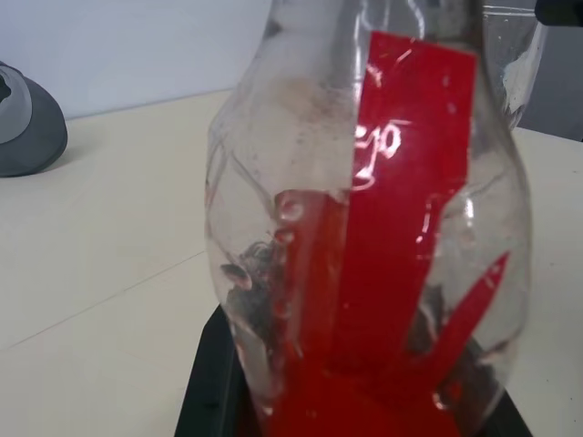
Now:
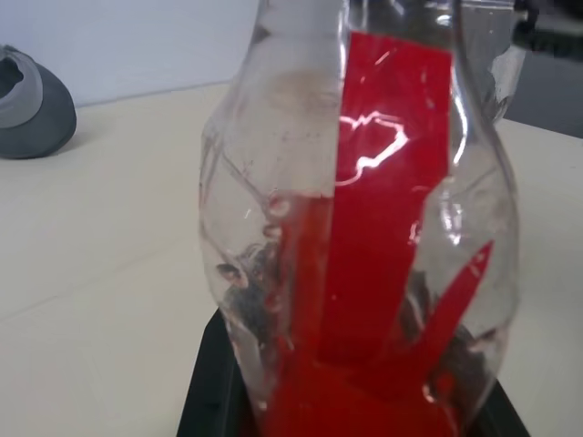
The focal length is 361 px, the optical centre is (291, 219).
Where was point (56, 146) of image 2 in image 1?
[47, 162]
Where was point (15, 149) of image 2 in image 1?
[4, 167]
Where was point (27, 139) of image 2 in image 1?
[16, 156]
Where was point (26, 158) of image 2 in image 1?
[16, 176]
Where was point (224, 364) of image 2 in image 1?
on the gripper
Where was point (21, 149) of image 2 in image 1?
[10, 167]
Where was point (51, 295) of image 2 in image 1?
[43, 326]
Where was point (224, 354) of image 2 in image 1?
on the gripper
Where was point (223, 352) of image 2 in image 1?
on the gripper
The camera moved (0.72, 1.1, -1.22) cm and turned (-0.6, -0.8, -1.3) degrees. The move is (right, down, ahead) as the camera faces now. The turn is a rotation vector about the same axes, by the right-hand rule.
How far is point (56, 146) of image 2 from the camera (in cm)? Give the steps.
Match in image 1: (47, 162)
Lens distortion: small
Without the rotation = (47, 162) rotated by (0.6, 0.8, 1.3) degrees = (55, 153)
Disparity in y = 153 - 146 = 7 px, too small to triangulate
Depth ≈ 40.2 cm
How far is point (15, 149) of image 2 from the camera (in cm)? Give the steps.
Match in image 1: (4, 167)
Lens distortion: too large to triangulate
Depth ≈ 38.5 cm
